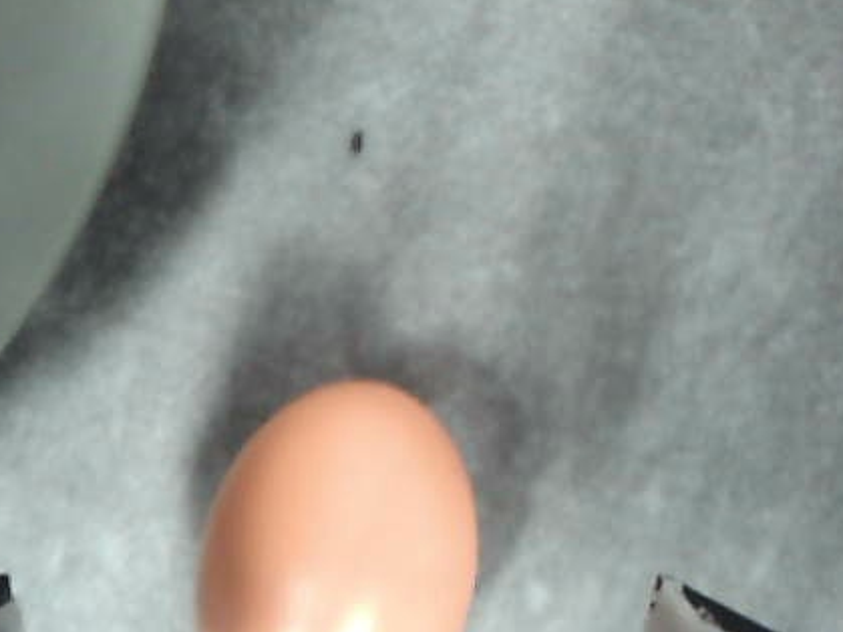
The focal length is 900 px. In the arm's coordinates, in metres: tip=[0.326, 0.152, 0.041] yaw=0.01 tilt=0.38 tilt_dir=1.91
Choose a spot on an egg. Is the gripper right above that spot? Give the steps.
Egg: at (343, 528)
Where the gripper would land: (336, 599)
Error right in the picture ≈ 0.001 m
Error up in the picture ≈ 0.011 m
Picture right, in the arm's axes = (cos(yaw), sin(yaw)) = (cos(0.01), sin(0.01)) = (1.000, 0.010)
Picture up, in the arm's axes = (-sin(yaw), cos(yaw)) = (-0.010, 1.000)
Move = error right · picture right + error up · picture up = 0.001 · (1.000, 0.010) + 0.011 · (-0.010, 1.000) = (0.001, 0.011) m
Target = tip + move = (0.326, 0.152) + (0.001, 0.011) = (0.327, 0.163) m
Distance to move = √(0.001² + 0.011²) = 0.011 m
Lined up (within 0.02 m)? 0.011 < 0.02, so yes
